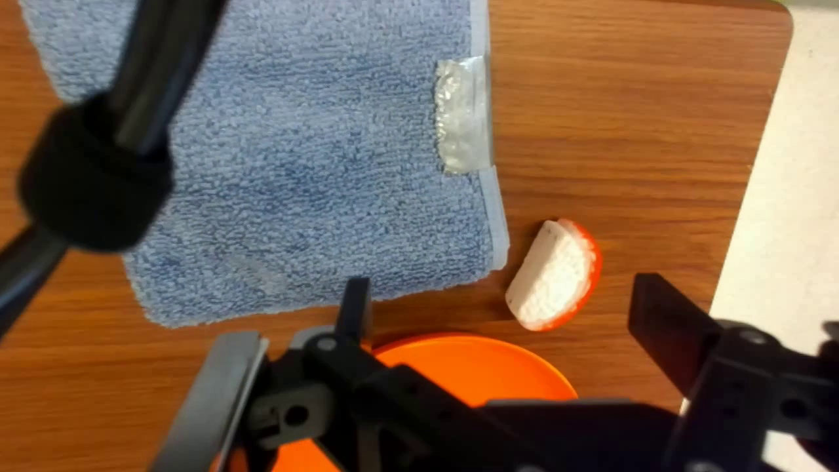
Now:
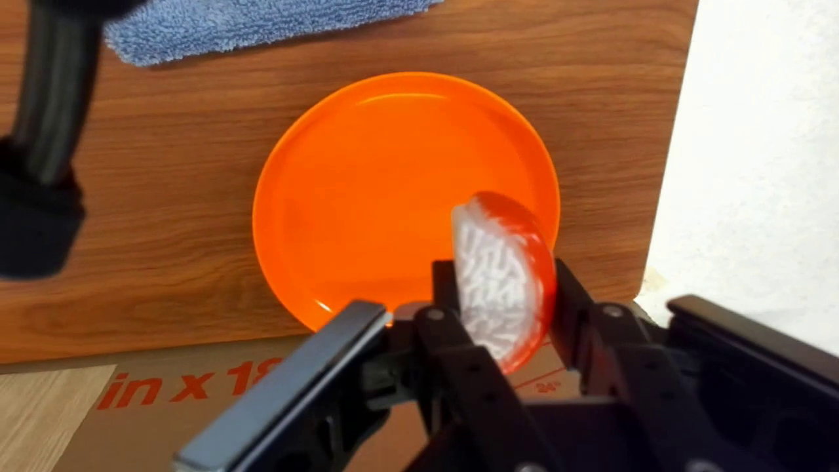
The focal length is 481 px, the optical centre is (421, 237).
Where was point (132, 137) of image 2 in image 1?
[154, 388]
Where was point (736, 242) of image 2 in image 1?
hidden
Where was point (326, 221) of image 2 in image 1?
hidden
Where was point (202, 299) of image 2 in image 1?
out of view
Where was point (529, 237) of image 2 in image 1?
moved
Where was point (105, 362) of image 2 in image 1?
out of view
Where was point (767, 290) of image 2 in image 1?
hidden
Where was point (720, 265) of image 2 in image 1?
hidden
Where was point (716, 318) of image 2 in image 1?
on the gripper
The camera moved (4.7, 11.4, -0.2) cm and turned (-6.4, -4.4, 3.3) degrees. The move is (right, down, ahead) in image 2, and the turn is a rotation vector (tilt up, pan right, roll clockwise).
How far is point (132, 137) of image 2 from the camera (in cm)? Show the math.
Same point in image 1: (154, 388)
Lens distortion: small
With the camera's turn undone = (154, 388) rotated by (6.4, 4.4, -3.3) degrees = (214, 339)
Parallax in y = 339 - 137 = 202 px
Pixels from centre = 339 - 237 = 102 px
Depth = (focal length * move down - pixels from centre * move ahead) / parallax = (481 * 11.4 - 102 * (-0.2)) / 202 = (5483.4 - (-20.4)) / 202 = 5503.8 / 202 = 27.2 cm
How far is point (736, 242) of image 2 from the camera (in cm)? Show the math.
Same point in image 1: hidden, so can't triangulate
Depth ≈ 126.6 cm
